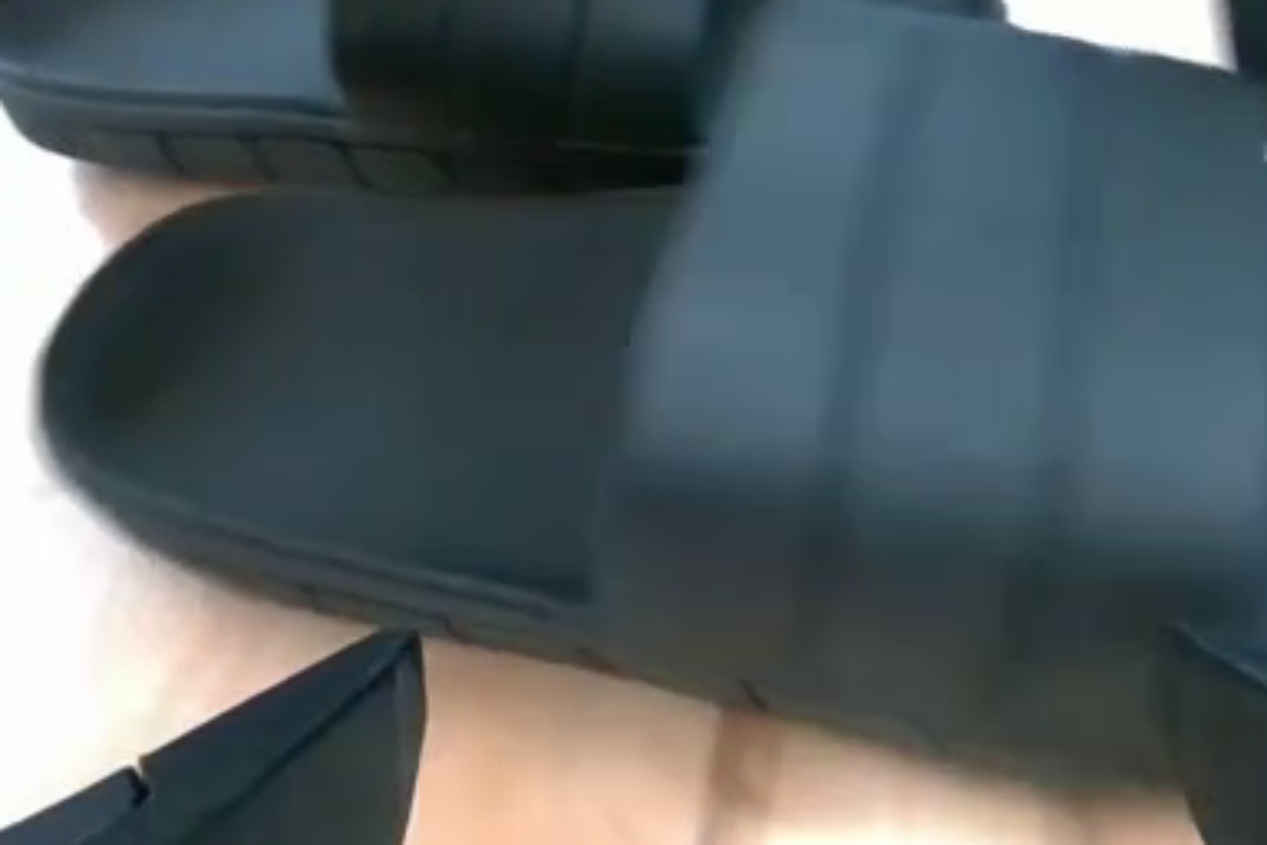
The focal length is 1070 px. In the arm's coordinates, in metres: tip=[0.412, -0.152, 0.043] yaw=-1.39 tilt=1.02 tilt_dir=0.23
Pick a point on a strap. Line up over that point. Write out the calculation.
Strap: pixel (948, 368)
Where the gripper would land: (799, 833)
Offset right in the image ≈ 0.020 m
Offset up in the image ≈ 0.034 m
Image right, in the arm's axes = (cos(yaw), sin(yaw)) = (cos(-1.39), sin(-1.39)) = (0.180, -0.984)
Image up, in the arm's axes = (-sin(yaw), cos(yaw)) = (0.984, 0.180)
Move = offset right × image right + offset up × image up = 0.020 × (0.180, -0.984) + 0.034 × (0.984, 0.180) = (0.037, -0.014) m
Target = tip + move = (0.412, -0.152) + (0.037, -0.014) = (0.449, -0.166) m
Distance to move = √(0.037² + (-0.014)²) = 0.040 m
Already lined up (within 0.02 m)? 0.040 ≥ 0.02, so no
